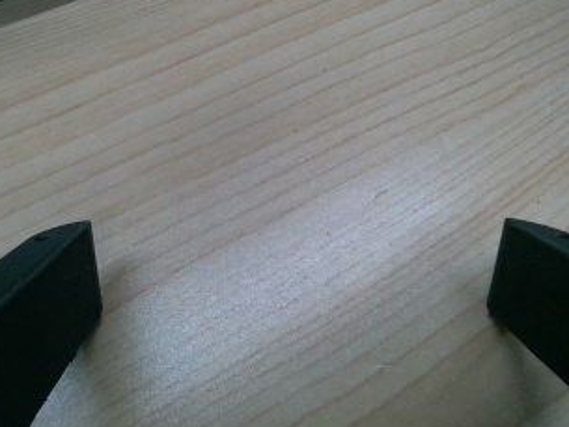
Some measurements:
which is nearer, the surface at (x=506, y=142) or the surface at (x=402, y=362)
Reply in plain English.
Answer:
Closer: the surface at (x=402, y=362)
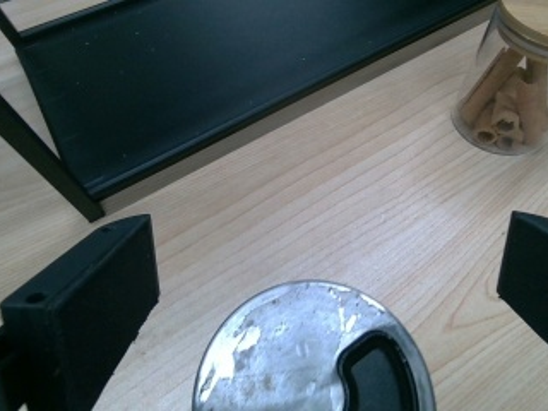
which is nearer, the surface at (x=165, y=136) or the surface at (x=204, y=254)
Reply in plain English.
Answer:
Closer: the surface at (x=204, y=254)
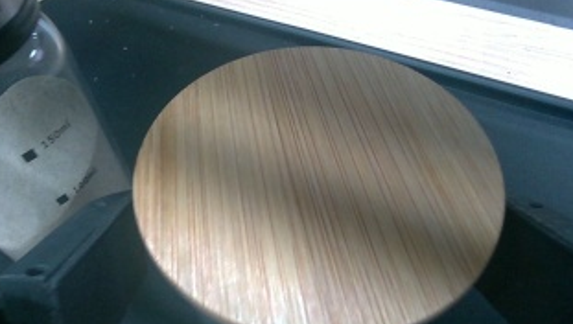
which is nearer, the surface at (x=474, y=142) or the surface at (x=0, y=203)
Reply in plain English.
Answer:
Closer: the surface at (x=474, y=142)
